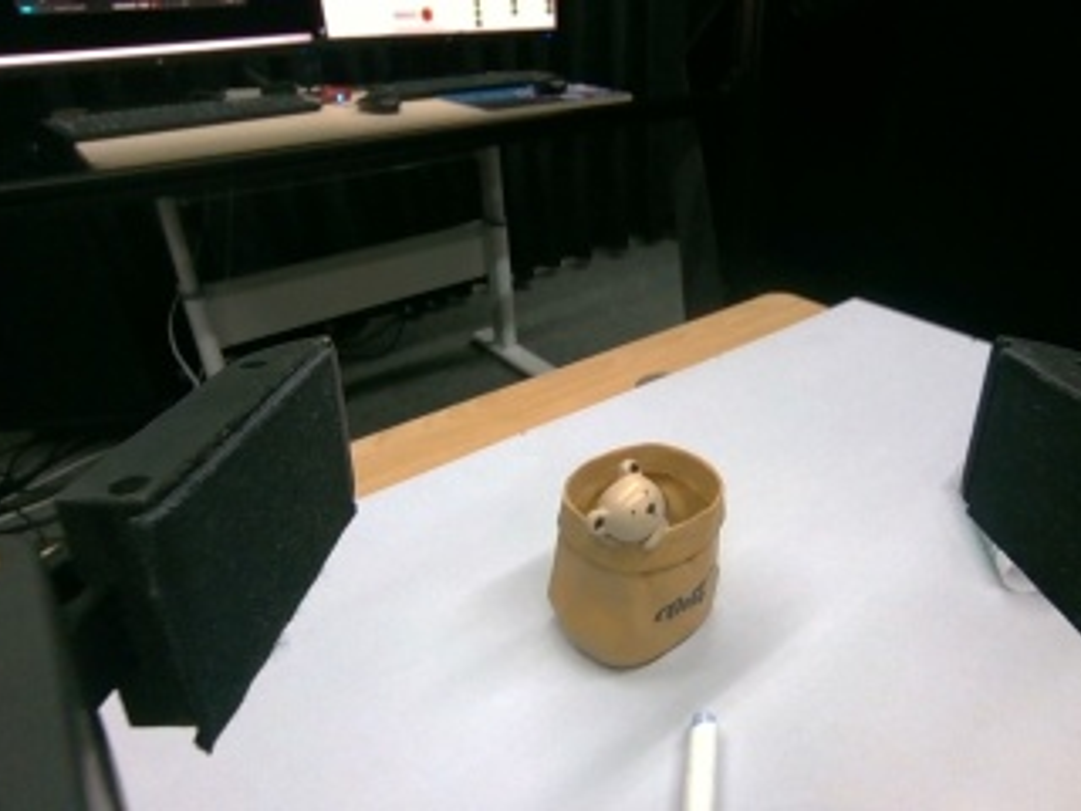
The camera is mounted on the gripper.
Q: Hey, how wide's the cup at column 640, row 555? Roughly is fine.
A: The width across the cup at column 640, row 555 works out to 8 centimeters.
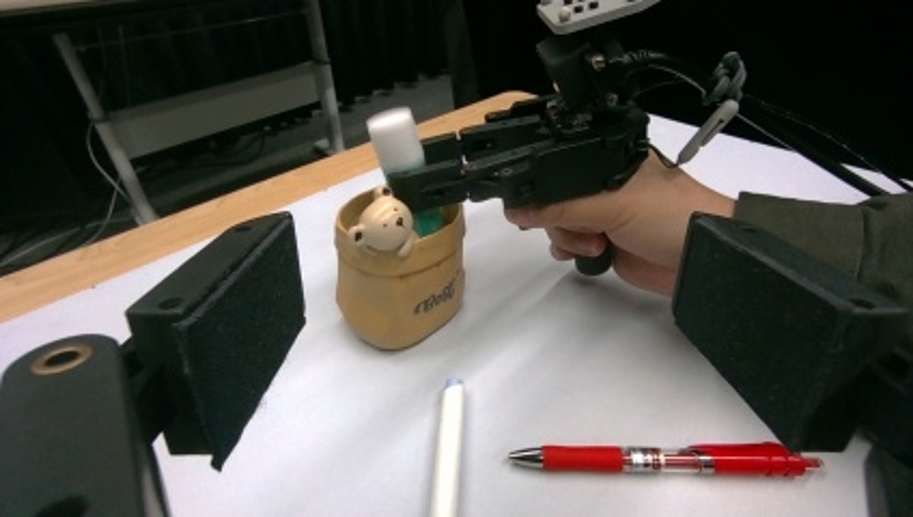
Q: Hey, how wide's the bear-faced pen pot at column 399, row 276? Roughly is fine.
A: The width across the bear-faced pen pot at column 399, row 276 works out to 7 centimeters.
